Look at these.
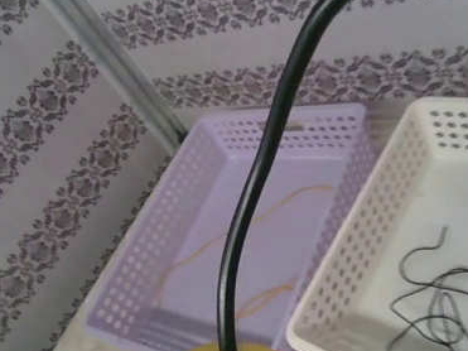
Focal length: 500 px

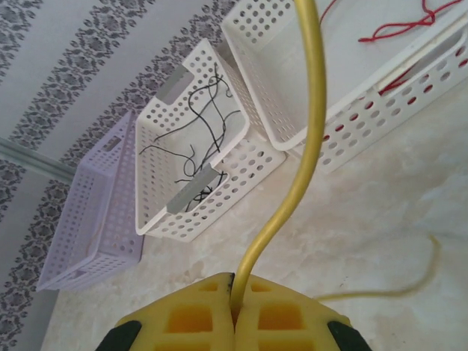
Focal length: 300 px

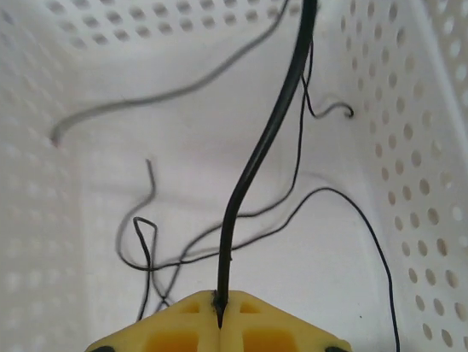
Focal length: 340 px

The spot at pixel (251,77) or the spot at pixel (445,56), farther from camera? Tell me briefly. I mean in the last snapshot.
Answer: The farther one is the spot at pixel (251,77).
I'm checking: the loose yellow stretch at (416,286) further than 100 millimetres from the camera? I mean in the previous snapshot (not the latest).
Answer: yes
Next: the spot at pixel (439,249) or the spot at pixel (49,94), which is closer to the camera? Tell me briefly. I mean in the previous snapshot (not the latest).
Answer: The spot at pixel (439,249) sits closer.
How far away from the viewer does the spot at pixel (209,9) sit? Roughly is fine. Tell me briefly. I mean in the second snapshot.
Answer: Its depth is about 525 millimetres.
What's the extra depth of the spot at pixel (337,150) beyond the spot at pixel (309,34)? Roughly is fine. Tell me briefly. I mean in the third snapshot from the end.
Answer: Just about 559 millimetres.
